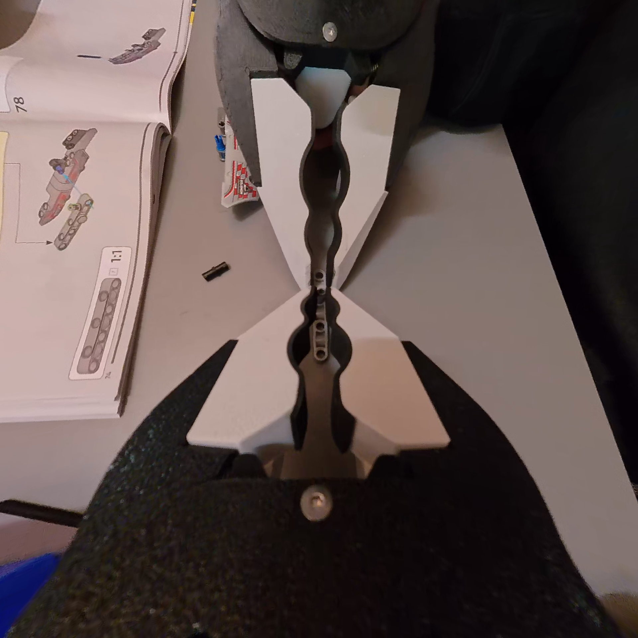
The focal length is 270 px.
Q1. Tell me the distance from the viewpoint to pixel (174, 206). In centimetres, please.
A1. 18.0

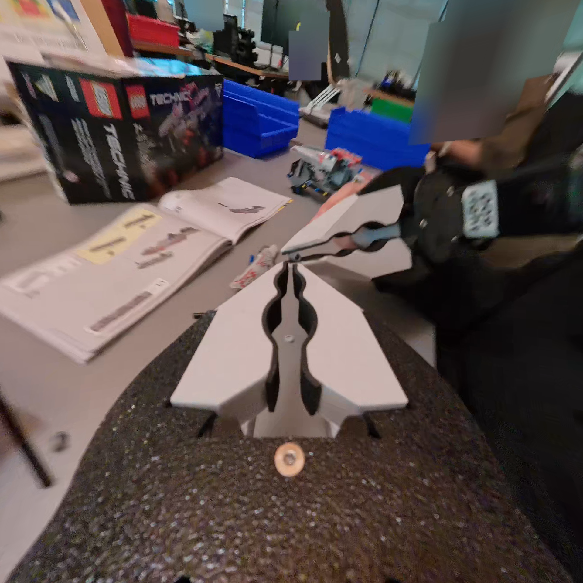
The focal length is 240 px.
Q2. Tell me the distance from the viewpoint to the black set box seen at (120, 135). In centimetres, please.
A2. 29.3

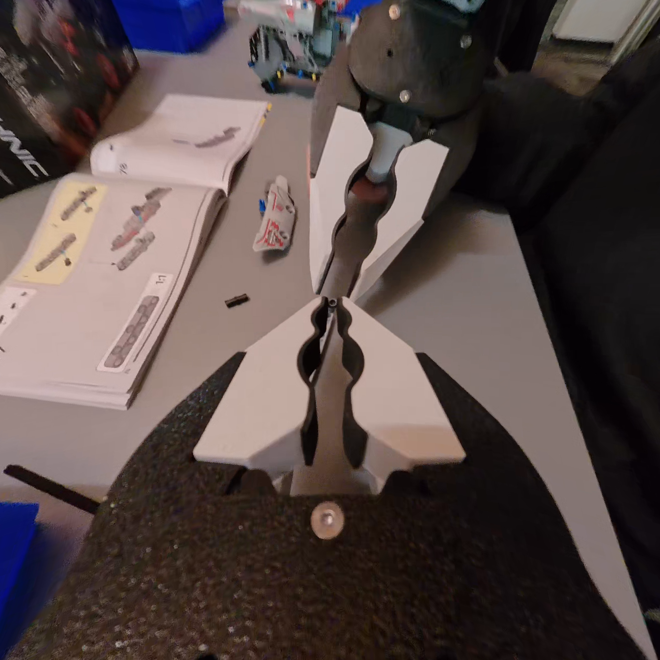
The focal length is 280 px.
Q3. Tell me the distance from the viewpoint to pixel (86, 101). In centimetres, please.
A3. 28.7

